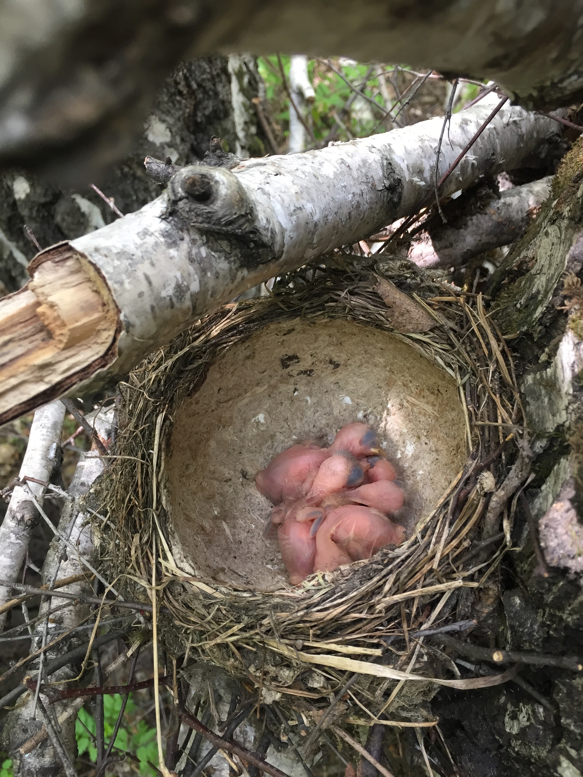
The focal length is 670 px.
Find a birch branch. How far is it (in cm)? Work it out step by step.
Location: (480, 227)
Opposite edges: (412, 261), (549, 191)
Span in the image = √((549 − 412)² + (261 − 191)²) = 154 px
Physical span ≈ 6.0 cm
Distance from the camera = focal length × physical span / span in the image = 670 × 6.0 / 154 = 26.1 cm
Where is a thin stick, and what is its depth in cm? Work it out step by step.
Location: (447, 173)
Opposite edges: (385, 246), (506, 97)
Span in the image = √((506 − 385)² + (246 − 97)²) = 192 px
Physical span ≈ 7.0 cm
Distance from the camera = focal length × physical span / span in the image = 670 × 7.0 / 192 = 24.4 cm
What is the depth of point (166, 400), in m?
0.24
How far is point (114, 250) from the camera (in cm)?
15.5
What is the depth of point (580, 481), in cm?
16.3
